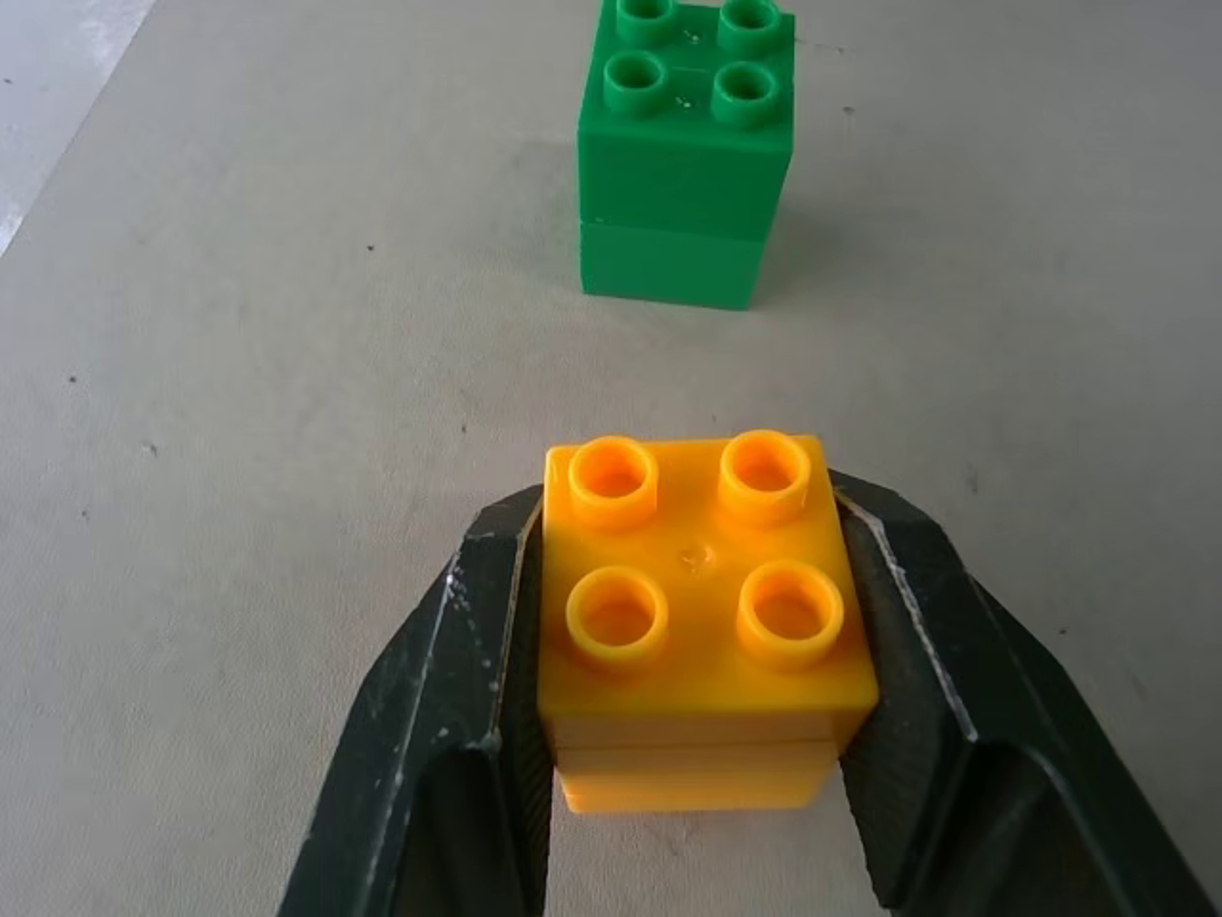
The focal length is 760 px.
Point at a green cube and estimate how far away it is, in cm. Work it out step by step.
Location: (688, 153)
Edge pixels: (577, 149), (790, 156)
Apparent span = √((790 − 577)² + (156 − 149)²) = 213 px
True span ≈ 3.1 cm
Depth = focal length × true span ÷ apparent span = 760 × 3.1 ÷ 213 = 11.1 cm
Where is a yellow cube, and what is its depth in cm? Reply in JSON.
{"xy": [695, 612], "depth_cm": 7.7}
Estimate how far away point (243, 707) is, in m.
0.101
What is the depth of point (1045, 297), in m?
0.131
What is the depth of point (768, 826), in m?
0.083
